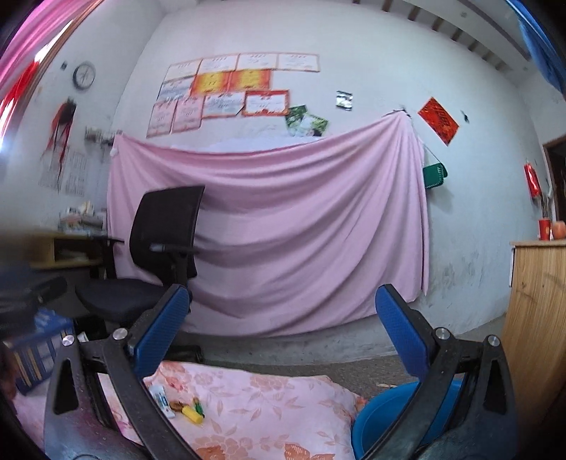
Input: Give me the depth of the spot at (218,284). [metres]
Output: 1.031
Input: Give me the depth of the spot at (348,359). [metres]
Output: 1.054
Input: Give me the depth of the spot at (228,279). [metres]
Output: 1.039
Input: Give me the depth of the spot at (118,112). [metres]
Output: 1.202
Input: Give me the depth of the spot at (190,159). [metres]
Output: 1.077
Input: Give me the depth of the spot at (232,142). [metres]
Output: 1.151
